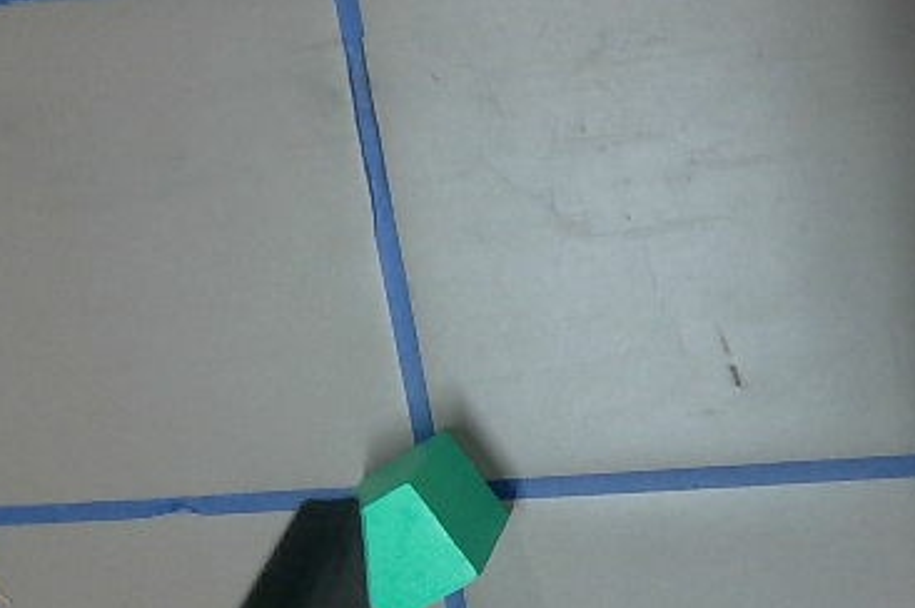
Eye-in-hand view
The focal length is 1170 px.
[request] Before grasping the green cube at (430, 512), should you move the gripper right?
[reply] No
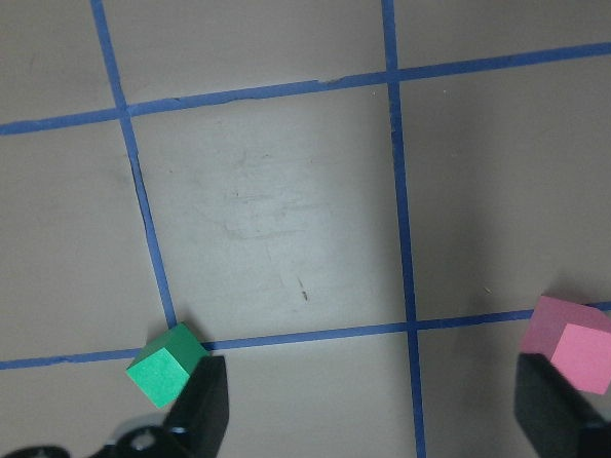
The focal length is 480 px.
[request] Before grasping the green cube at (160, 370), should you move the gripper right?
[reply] No
